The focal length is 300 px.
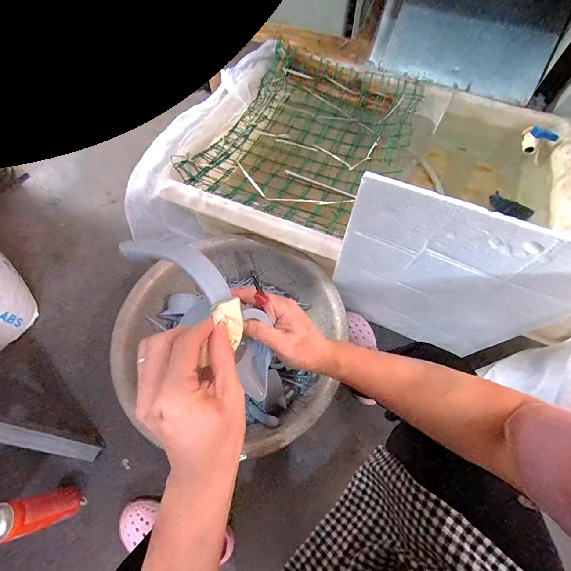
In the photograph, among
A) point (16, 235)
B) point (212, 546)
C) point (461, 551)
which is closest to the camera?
point (212, 546)

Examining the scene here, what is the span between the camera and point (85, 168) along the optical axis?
1.203 metres

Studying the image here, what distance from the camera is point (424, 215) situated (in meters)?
0.475

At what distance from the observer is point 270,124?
1052 millimetres

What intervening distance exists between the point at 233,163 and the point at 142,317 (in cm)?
53.3

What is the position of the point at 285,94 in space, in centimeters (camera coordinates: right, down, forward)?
(-0.1, -70.2, 111.2)

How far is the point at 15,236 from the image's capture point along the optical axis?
3.440 ft

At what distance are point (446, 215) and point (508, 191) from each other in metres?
0.777

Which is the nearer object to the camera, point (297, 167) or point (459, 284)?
point (459, 284)

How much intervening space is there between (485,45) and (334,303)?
3.374 feet

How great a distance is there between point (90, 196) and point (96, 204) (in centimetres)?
4.4

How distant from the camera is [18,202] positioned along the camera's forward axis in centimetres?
110.5

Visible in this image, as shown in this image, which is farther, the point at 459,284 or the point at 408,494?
the point at 459,284

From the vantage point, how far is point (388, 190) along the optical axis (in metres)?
0.463

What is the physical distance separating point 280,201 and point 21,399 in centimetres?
88.3

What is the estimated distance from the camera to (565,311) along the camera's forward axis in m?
0.528

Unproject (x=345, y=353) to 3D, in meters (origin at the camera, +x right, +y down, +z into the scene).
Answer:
(0.067, 0.076, 0.337)

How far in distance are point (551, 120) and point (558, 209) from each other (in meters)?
0.309

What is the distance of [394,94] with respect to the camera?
3.519 ft

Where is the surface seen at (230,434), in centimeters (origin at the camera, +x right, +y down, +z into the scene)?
(-3.9, 10.4, 21.2)

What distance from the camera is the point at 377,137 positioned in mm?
1010

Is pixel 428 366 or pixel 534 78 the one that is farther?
pixel 534 78

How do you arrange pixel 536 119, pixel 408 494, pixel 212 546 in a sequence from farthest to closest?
1. pixel 536 119
2. pixel 408 494
3. pixel 212 546
